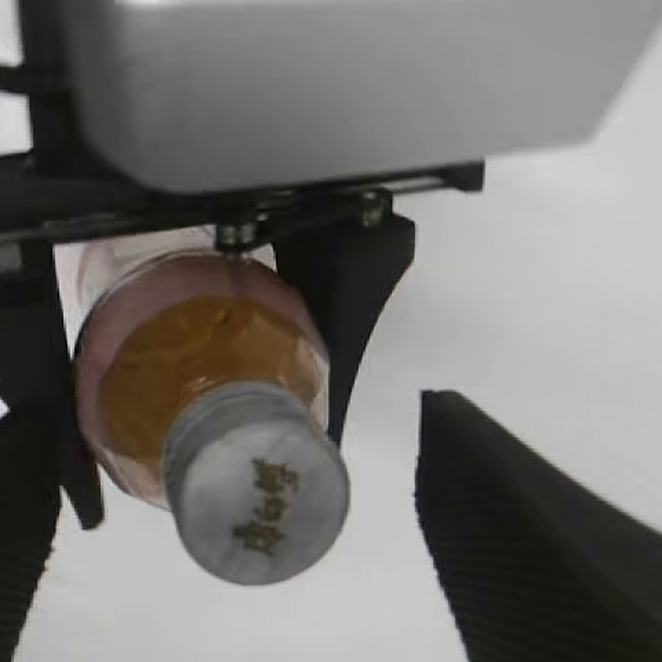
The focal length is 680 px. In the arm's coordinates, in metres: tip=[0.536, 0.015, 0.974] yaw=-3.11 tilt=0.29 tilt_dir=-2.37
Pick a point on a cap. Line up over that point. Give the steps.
Cap: at (257, 482)
Going straight down, the gripper lands at: (243, 446)
Gap right in the picture ~ -0.002 m
Gap up in the picture ~ 0.002 m
Picture right, in the arm's axes = (cos(yaw), sin(yaw)) = (cos(-3.11), sin(-3.11)) = (-1.000, -0.032)
Picture up, in the arm's axes = (-sin(yaw), cos(yaw)) = (0.032, -1.000)
Move = gap right * picture right + gap up * picture up = -0.002 * (-1.000, -0.032) + 0.002 * (0.032, -1.000) = (0.002, -0.002) m
New position = tip + move = (0.536, 0.015) + (0.002, -0.002) = (0.538, 0.013) m
Distance to move = sqrt(0.002**2 + (-0.002)**2) = 0.003 m
Lined up before the move (within 0.02 m)? 0.003 < 0.02, so yes
